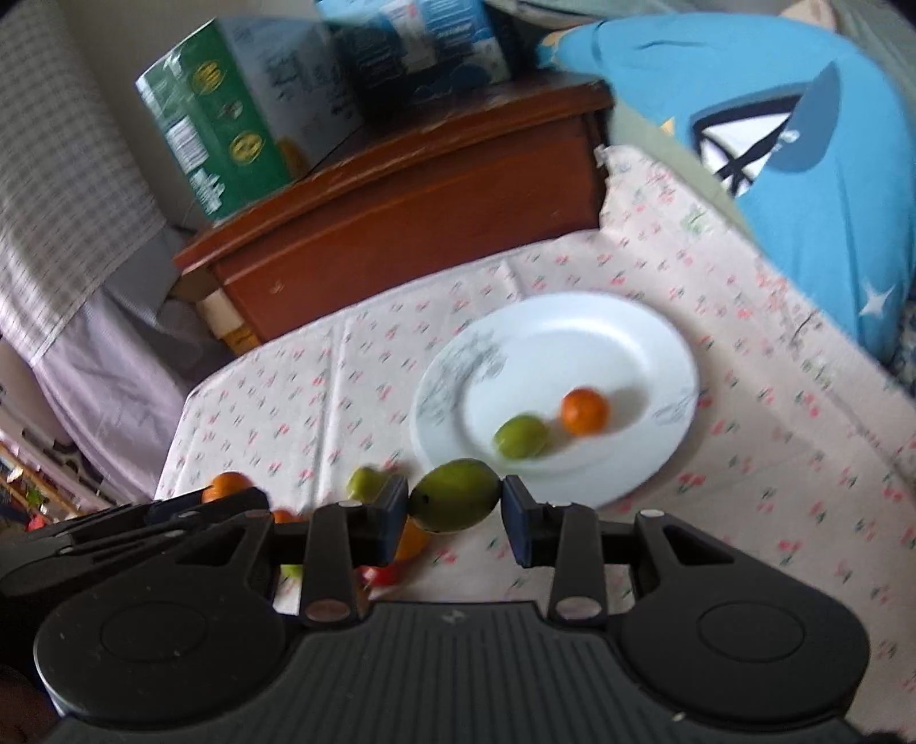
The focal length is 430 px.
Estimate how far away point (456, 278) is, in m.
0.448
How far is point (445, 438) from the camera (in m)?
0.296
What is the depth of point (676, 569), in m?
0.062
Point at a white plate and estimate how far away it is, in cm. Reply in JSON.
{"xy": [601, 320], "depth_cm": 32.3}
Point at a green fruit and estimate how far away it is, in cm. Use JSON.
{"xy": [456, 502], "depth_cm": 13.6}
